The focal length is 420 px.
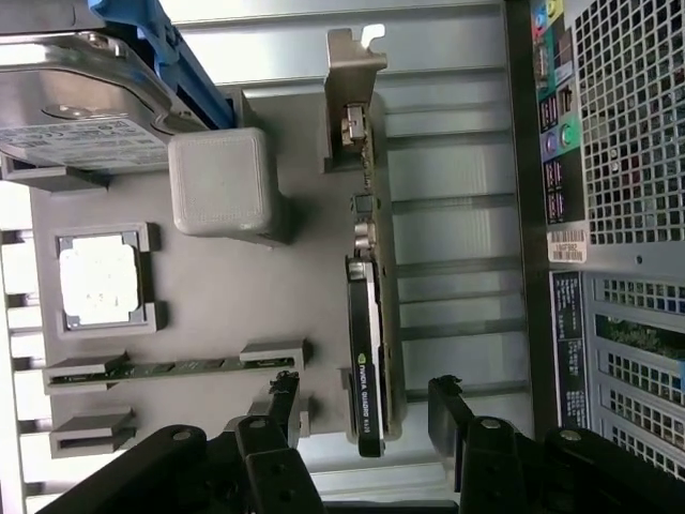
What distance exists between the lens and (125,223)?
0.800 ft

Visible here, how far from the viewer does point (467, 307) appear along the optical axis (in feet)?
0.869

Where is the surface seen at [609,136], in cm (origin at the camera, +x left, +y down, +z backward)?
(-12.0, -5.6, -18.6)

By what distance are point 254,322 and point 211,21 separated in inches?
7.37

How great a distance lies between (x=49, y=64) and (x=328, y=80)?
0.271 ft

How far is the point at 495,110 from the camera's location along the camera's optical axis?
0.261 meters

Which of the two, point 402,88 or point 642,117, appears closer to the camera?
point 642,117

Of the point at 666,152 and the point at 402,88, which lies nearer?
the point at 666,152

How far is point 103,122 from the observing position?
0.522ft

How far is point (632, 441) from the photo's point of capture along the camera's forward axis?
0.217 m

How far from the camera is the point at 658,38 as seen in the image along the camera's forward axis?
155 mm

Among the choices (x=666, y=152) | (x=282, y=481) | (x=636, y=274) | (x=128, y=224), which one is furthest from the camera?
(x=128, y=224)

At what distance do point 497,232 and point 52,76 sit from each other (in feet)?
0.766

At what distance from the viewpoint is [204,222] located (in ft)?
0.385

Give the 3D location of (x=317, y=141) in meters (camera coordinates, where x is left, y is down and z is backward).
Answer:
(0.014, -0.073, -0.254)

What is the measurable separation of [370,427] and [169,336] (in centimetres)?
13.9

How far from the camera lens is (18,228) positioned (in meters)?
0.259
